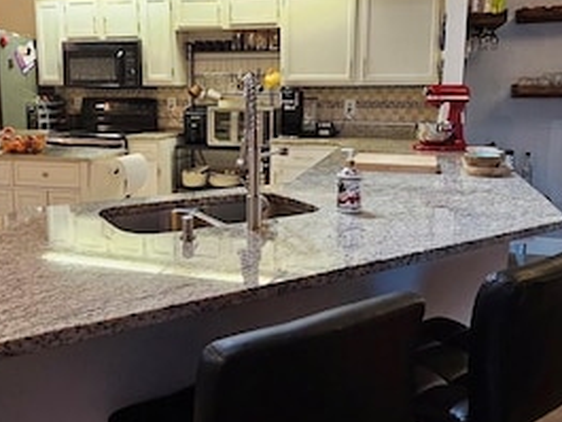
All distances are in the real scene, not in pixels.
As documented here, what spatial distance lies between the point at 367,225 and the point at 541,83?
135 inches

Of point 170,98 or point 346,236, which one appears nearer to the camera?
point 346,236

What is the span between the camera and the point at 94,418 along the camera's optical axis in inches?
47.7

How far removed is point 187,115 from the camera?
4.44 metres

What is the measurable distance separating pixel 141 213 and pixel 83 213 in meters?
0.17

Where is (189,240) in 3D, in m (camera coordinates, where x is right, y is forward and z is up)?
(-0.23, 1.34, -0.07)

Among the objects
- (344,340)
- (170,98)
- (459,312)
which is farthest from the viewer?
(170,98)

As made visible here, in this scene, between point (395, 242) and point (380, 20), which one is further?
point (380, 20)

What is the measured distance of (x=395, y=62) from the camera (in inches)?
163

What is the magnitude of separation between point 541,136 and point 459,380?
12.0ft

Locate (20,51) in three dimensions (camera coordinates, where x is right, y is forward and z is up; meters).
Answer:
(-2.29, 4.60, 1.40)

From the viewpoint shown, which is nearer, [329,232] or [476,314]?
[476,314]

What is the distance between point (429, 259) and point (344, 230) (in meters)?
0.24

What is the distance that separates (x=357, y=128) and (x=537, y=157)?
4.63 ft

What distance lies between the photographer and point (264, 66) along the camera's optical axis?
4.61 meters

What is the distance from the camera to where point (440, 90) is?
2914mm

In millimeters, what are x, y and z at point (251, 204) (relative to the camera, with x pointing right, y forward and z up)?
(-83, 1433, 23)

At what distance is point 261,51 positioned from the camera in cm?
454

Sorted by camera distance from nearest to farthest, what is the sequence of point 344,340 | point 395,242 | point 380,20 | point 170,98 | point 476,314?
1. point 344,340
2. point 476,314
3. point 395,242
4. point 380,20
5. point 170,98

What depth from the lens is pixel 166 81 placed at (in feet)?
15.1

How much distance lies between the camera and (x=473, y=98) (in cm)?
449

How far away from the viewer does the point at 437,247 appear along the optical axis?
130cm

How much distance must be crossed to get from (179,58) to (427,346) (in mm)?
3660
